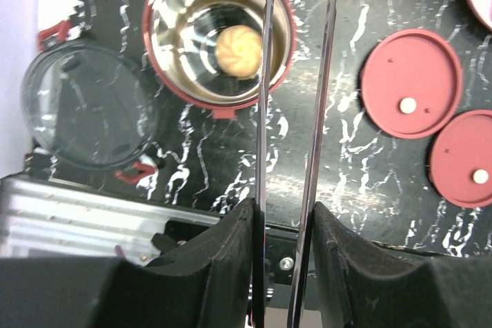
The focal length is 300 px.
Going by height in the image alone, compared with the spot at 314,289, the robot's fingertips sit higher.
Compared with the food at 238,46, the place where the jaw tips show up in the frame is lower.
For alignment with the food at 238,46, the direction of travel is left.
